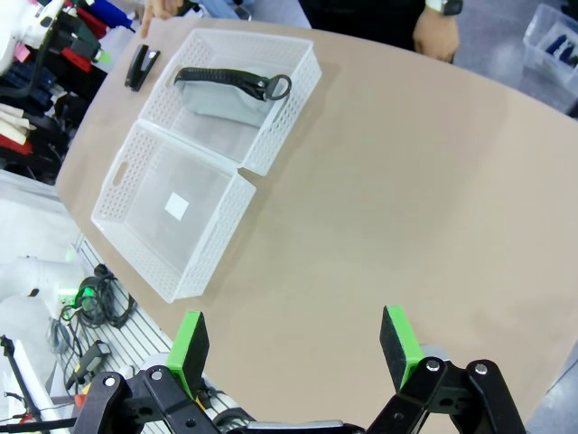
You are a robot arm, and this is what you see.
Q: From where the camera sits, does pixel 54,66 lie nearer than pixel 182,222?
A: no
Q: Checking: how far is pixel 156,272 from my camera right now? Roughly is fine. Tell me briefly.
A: 50 cm or so.
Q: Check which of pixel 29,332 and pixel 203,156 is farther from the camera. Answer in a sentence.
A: It would be pixel 29,332.
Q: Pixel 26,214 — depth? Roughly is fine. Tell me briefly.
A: About 151 cm from the camera.
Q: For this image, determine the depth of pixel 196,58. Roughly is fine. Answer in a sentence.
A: Its depth is about 58 cm.
